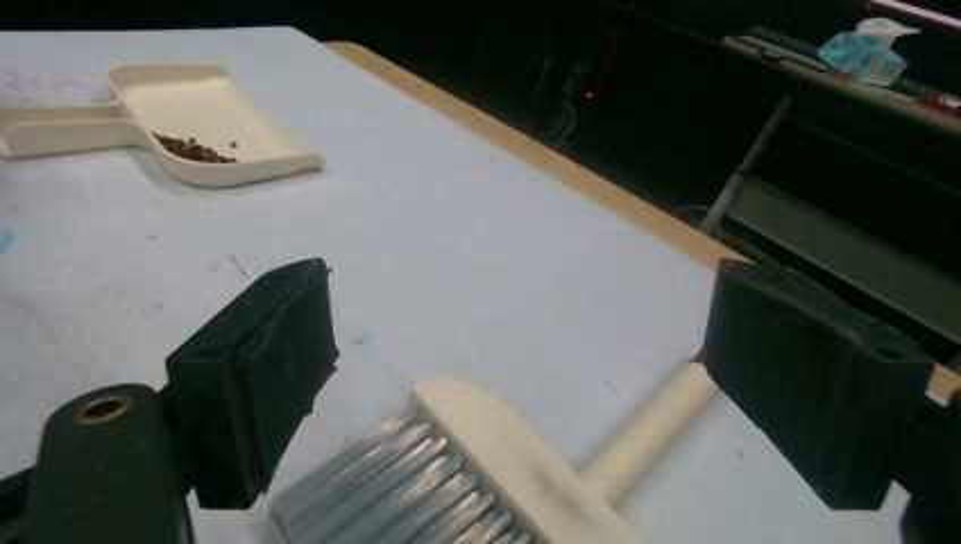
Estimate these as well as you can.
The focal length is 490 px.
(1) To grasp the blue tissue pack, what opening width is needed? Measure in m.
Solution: 0.087m.
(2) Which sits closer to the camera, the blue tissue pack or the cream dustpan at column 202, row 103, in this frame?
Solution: The cream dustpan.
